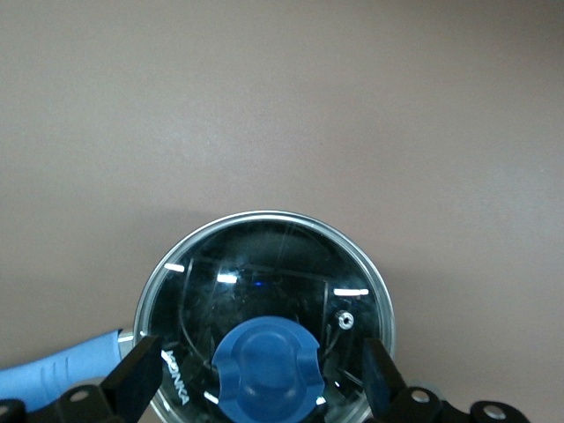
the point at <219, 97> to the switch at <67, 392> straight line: switch not visible
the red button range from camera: not visible
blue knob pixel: <268, 369>
